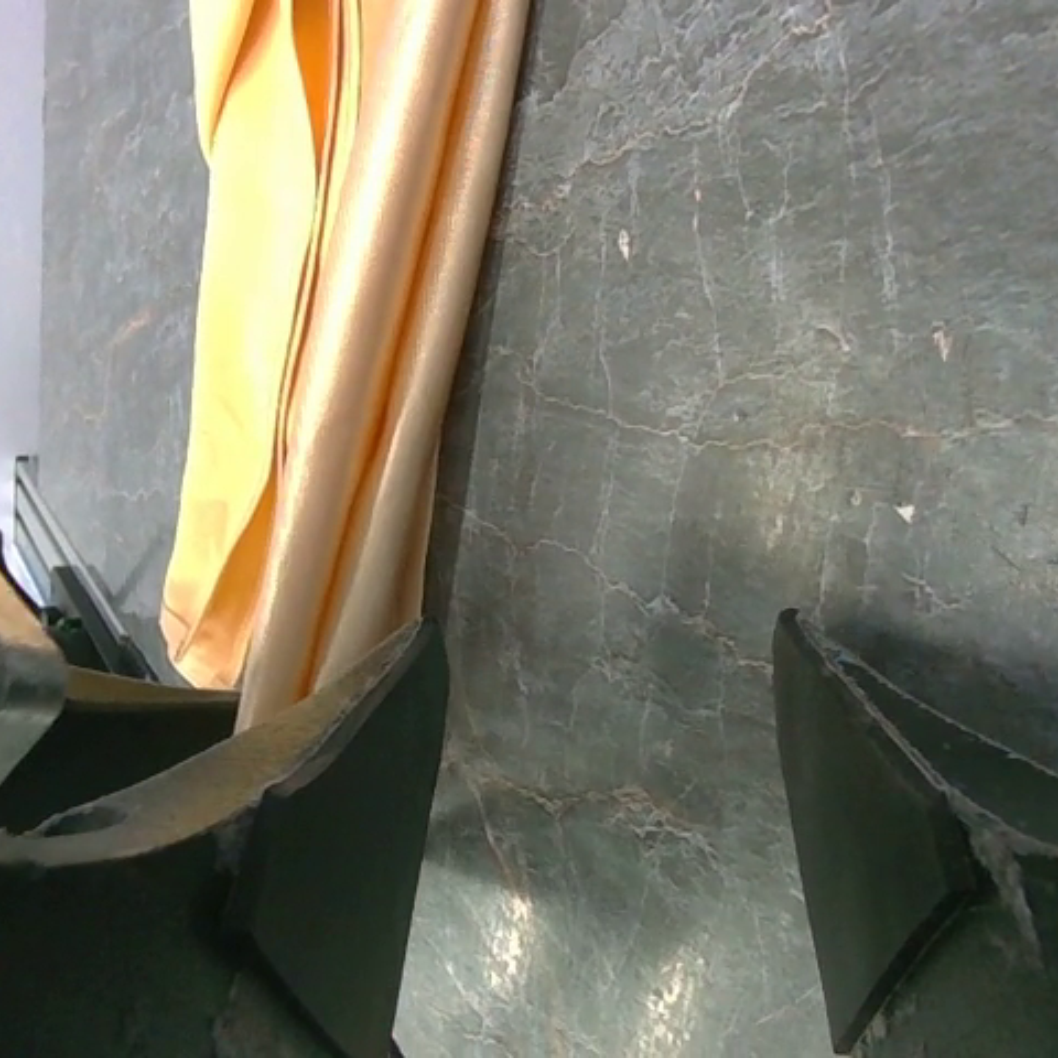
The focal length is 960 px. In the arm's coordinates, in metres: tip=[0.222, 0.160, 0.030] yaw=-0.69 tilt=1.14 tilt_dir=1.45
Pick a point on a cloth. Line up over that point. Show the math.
Cloth: pixel (309, 397)
Going straight down, the gripper lands at: (722, 627)
Gap right in the image: about -0.114 m
Gap up in the image: about 0.049 m
Image right, in the arm's axes = (cos(yaw), sin(yaw)) = (cos(-0.69), sin(-0.69)) = (0.771, -0.637)
Image up, in the arm's axes = (-sin(yaw), cos(yaw)) = (0.637, 0.771)
Move = gap right * image right + gap up * image up = -0.114 * (0.771, -0.637) + 0.049 * (0.637, 0.771) = (-0.057, 0.110) m
Goal = tip + move = (0.222, 0.160) + (-0.057, 0.110) = (0.165, 0.270) m
Length of the move = sqrt((-0.057)^2 + 0.110^2) = 0.124 m
Lined up to begin with (within 0.02 m)? 0.124 >= 0.02, so no
